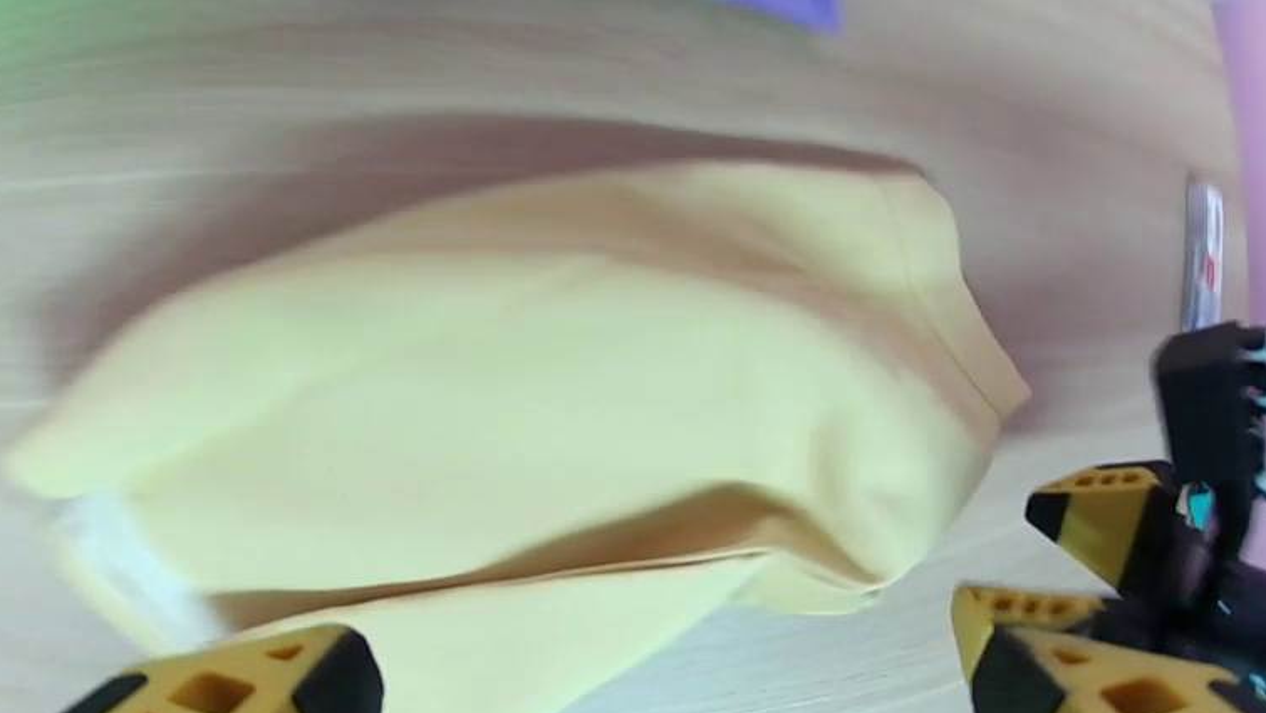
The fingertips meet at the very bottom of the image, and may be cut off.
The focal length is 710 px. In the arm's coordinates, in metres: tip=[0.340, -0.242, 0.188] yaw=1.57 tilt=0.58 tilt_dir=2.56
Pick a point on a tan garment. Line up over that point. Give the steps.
Tan garment: at (507, 430)
Where the gripper would land: (529, 486)
Error right in the image ≈ -0.007 m
Error up in the image ≈ 0.018 m
Image right, in the arm's axes = (cos(yaw), sin(yaw)) = (cos(1.57), sin(1.57)) = (0.001, 1.000)
Image up, in the arm's axes = (-sin(yaw), cos(yaw)) = (-1.000, 0.001)
Move = error right · image right + error up · image up = -0.007 · (0.001, 1.000) + 0.018 · (-1.000, 0.001) = (-0.018, -0.007) m
Goal = tip + move = (0.340, -0.242) + (-0.018, -0.007) = (0.322, -0.249) m
Length of the move = √((-0.018)² + (-0.007)²) = 0.019 m
Lined up before moving (within 0.02 m)? 0.019 < 0.02, so yes
